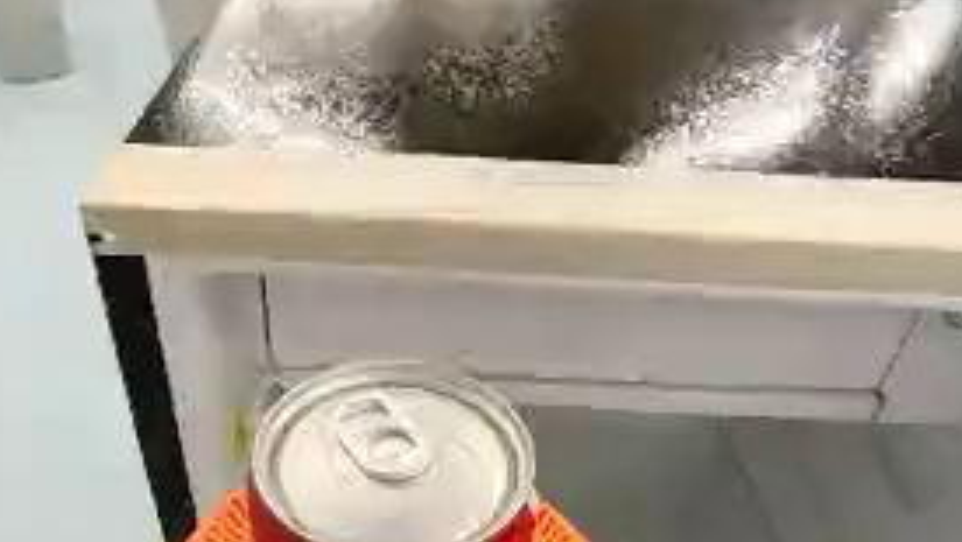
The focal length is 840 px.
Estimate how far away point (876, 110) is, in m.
0.397
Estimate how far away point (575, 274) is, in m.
0.316
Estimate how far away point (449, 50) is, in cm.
44.8
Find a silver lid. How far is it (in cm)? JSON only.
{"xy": [393, 463], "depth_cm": 17.9}
